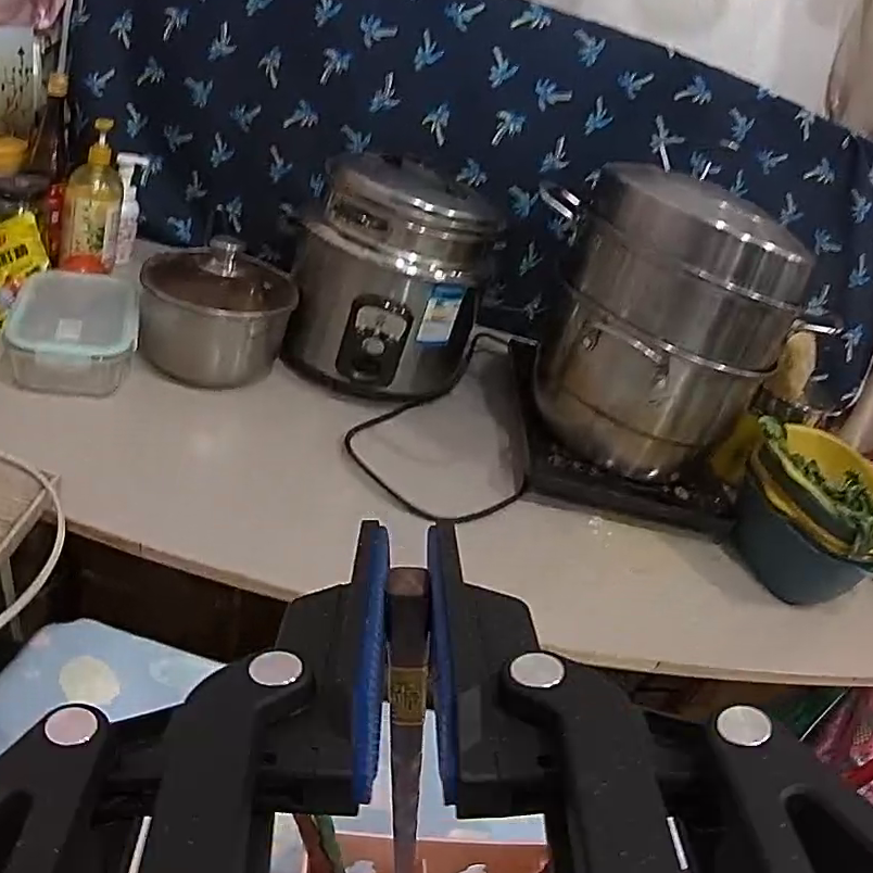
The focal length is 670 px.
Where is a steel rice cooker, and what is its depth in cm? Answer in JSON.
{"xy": [390, 291], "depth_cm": 73.5}
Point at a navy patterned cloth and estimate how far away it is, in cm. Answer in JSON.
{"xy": [492, 72], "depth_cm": 88.0}
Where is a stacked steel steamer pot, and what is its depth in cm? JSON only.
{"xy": [677, 325], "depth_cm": 64.2}
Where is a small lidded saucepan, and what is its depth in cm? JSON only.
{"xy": [215, 315], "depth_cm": 69.6}
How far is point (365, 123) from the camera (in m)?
0.932
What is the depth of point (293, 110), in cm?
93.6
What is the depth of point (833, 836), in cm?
4.7
